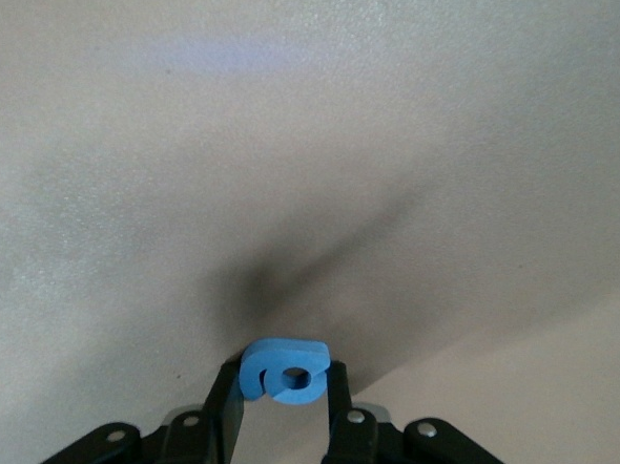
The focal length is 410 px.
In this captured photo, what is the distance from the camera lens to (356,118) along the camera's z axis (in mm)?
130

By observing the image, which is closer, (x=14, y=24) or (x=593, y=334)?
(x=14, y=24)

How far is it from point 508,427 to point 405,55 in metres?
0.156

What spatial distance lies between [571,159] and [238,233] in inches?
4.59

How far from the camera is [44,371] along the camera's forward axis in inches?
5.99

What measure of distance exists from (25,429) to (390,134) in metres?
0.180

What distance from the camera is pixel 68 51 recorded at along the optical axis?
0.120m

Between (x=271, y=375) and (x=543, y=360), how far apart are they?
0.358 ft

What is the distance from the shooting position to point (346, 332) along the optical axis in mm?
153

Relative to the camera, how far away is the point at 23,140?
0.416 ft

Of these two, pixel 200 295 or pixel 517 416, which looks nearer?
pixel 200 295

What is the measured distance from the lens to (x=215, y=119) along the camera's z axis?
0.128 metres

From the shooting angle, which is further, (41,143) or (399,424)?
(399,424)

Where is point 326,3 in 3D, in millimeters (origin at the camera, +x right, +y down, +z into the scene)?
(5, -68, 120)

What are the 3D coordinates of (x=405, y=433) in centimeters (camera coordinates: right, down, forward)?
(2.5, 5.4, 10.7)

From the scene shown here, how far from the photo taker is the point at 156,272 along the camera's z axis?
14.2cm

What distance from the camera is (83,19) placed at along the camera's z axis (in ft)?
0.386
